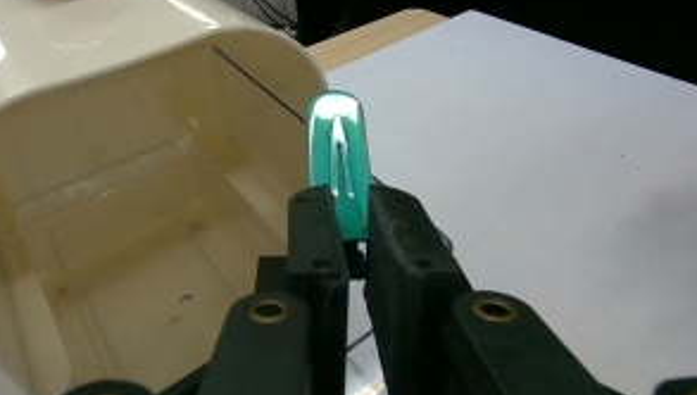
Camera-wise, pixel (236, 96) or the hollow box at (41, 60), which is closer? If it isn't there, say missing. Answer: I'd say the hollow box at (41, 60).
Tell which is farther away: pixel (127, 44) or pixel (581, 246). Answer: My answer is pixel (581, 246).
